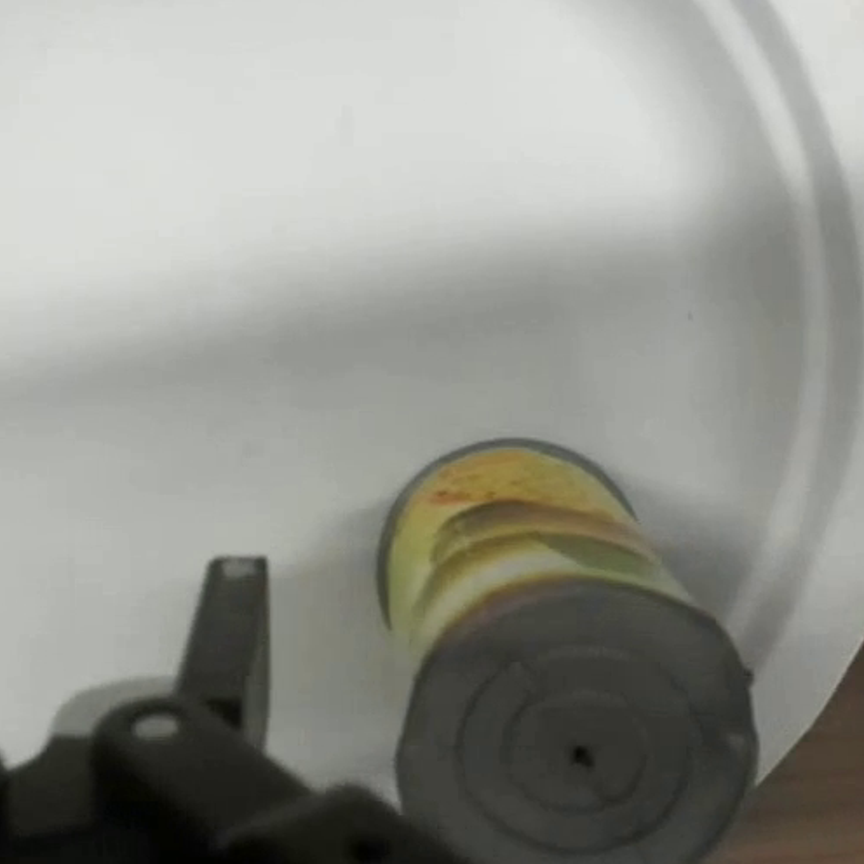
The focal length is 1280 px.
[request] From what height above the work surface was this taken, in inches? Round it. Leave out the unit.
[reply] 8
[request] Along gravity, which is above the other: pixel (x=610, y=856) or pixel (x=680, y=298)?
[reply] pixel (x=610, y=856)
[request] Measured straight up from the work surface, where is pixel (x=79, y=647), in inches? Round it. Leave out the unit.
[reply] 0
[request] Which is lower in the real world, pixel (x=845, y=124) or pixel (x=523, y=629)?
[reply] pixel (x=845, y=124)
